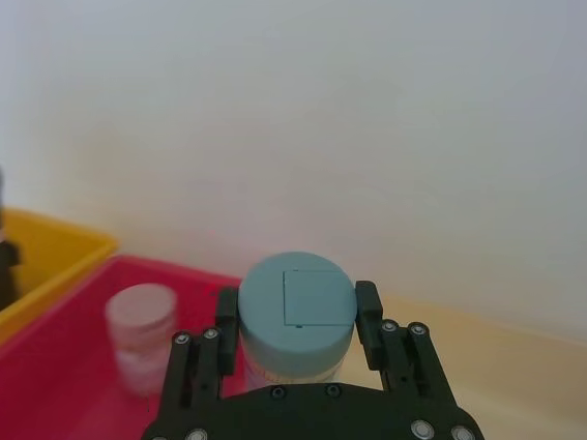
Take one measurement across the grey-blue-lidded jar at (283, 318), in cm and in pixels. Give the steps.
Actual span ≈ 4.4 cm
Edges: (241, 323), (355, 312)
Span in pixels = sqrt((355 - 241)^2 + (323 - 312)^2) = 115 px
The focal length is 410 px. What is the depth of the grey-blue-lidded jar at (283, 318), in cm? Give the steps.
Depth = focal length * actual span / span in pixels = 410 * 4.4 / 115 = 15.7 cm
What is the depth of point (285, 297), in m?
0.161
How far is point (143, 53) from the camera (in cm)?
39.8
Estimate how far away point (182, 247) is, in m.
0.483
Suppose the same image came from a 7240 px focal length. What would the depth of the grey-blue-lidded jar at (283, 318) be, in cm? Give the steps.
Depth = focal length * actual span / span in pixels = 7240 * 4.4 / 115 = 277.0 cm
